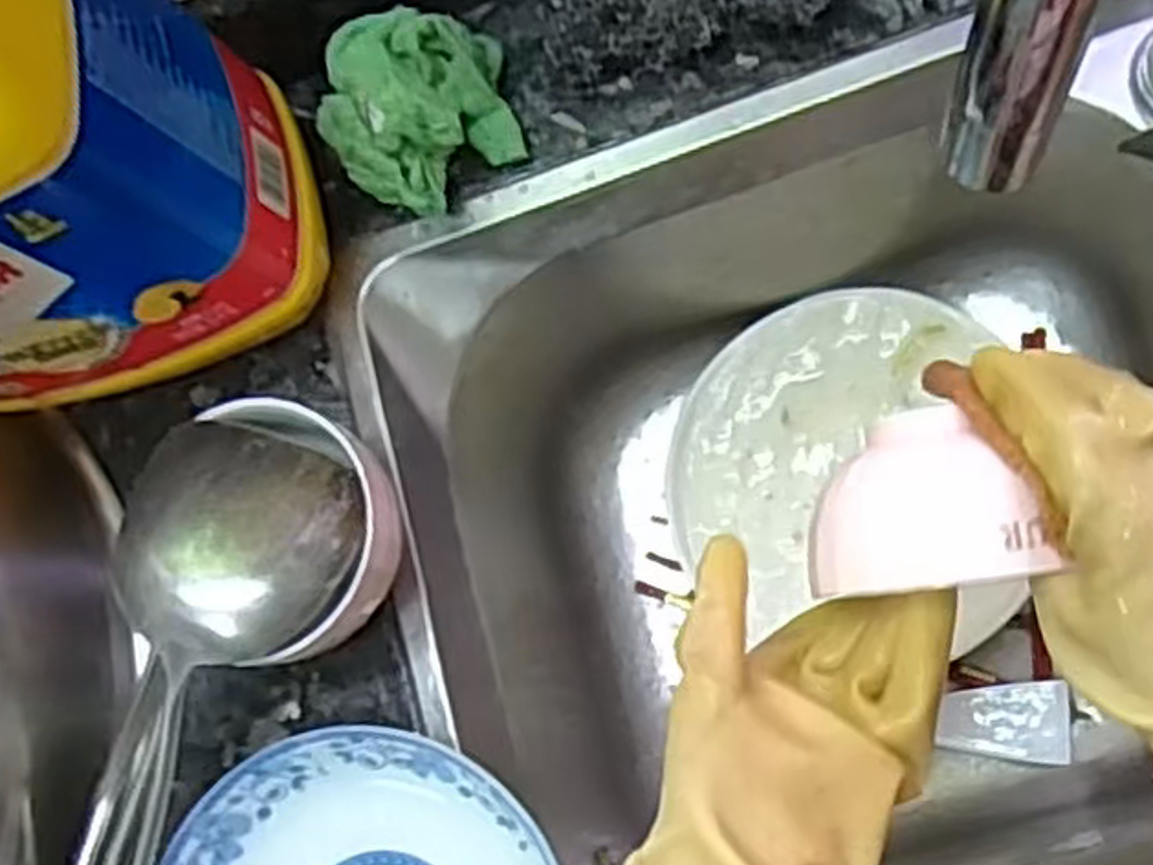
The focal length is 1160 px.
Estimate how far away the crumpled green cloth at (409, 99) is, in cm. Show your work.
Opposite edges: (315, 124), (522, 126)
Real size: about 9.6 cm
Apparent size = sqrt((522 - 315)^2 + (126 - 124)^2) = 207 px
Distance from the camera = focal length * real size / apparent size = 1160 * 9.6 / 207 = 53.8 cm
